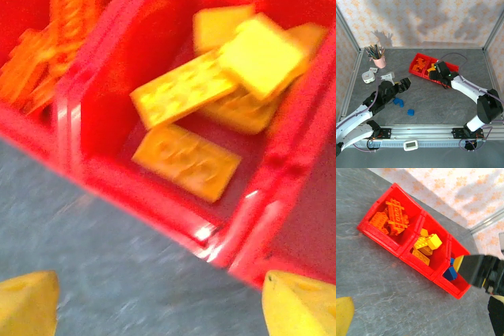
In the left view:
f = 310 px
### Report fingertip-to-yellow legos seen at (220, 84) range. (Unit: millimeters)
Looks like 149 mm.

